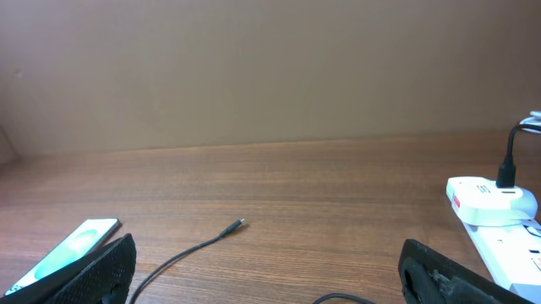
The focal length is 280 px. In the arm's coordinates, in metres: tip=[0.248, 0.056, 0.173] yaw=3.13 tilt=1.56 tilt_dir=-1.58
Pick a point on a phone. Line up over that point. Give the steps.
Phone: pixel (95, 230)
Spot straight below the gripper: below the image
Gap right in the image ≈ -0.304 m
Gap up in the image ≈ 0.258 m
Image right, in the arm's axes = (cos(yaw), sin(yaw)) = (cos(3.13), sin(3.13)) = (-1.000, 0.012)
Image up, in the arm's axes = (-sin(yaw), cos(yaw)) = (-0.012, -1.000)
Move = gap right · image right + gap up · image up = -0.304 · (-1.000, 0.012) + 0.258 · (-0.012, -1.000) = (0.301, -0.262) m
New position = tip + move = (0.248, 0.056) + (0.301, -0.262) = (0.549, -0.206) m
Distance to move = √(0.301² + (-0.262)²) = 0.399 m
Lined up to begin with (within 0.02 m)? 0.399 ≥ 0.02, so no
